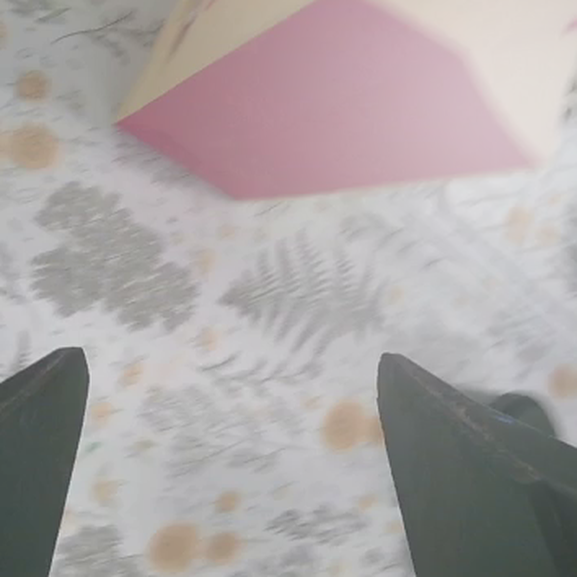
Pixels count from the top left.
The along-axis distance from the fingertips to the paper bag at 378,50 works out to 12.5 centimetres.
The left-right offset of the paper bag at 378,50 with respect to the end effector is 5.1 centimetres right.
